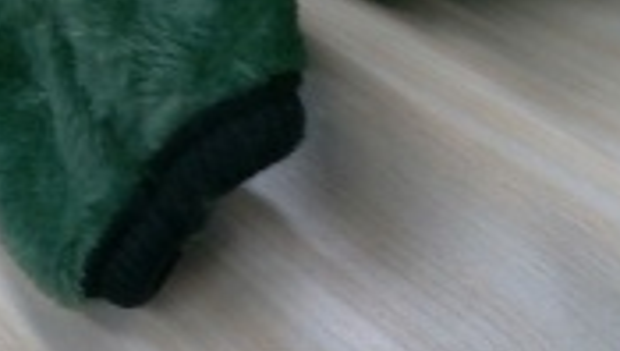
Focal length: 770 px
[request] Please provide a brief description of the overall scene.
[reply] A fuzzy green garment with a dark ribbed edge lies on a pale surface with a wood-like grain. The garment occupies the left side of the view, while most of the right side is bare surface. The image is somewhat blurry.
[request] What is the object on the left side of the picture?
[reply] A fuzzy garment, possibly a sleeve
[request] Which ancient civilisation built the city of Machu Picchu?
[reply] The Inca civilisation
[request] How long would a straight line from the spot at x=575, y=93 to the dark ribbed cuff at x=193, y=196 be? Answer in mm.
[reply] 82
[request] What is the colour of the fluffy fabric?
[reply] The fluffy fabric is green.
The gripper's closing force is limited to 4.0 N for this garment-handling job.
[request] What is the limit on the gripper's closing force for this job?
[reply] The gripper's closing force is limited to 4.0 N.
